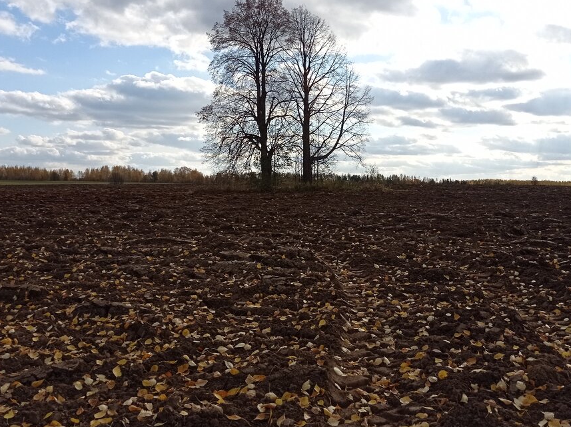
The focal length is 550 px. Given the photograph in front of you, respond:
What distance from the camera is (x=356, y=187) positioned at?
90.4 ft

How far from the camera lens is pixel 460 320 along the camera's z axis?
25.5 feet

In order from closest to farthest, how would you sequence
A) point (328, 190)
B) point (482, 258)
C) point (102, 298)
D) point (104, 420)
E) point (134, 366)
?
1. point (104, 420)
2. point (134, 366)
3. point (102, 298)
4. point (482, 258)
5. point (328, 190)

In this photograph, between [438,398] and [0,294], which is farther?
[0,294]

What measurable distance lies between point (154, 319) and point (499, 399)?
451cm

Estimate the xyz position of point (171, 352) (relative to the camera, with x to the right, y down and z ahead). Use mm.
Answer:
(-1390, 1682, 6720)

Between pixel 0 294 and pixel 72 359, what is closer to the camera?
pixel 72 359

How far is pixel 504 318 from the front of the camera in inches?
307

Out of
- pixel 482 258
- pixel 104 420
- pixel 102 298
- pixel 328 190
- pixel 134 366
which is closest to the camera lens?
pixel 104 420

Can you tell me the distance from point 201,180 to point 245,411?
37.6 meters

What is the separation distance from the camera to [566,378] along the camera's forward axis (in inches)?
234

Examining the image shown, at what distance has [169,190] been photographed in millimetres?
28139

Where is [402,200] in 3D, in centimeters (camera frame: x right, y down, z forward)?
(466, -55, 2193)

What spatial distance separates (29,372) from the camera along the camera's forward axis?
6.13 metres

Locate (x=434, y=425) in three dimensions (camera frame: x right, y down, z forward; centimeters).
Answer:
(137, 196, 519)

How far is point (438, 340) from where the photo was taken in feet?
23.7

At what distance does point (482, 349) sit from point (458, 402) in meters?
1.48

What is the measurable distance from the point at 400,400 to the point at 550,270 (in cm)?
585

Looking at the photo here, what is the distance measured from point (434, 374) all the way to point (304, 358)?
147cm

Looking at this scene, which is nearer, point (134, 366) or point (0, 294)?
point (134, 366)

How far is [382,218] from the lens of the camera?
54.3ft

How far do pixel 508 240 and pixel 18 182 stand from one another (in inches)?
1269

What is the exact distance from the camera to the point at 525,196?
73.9 feet
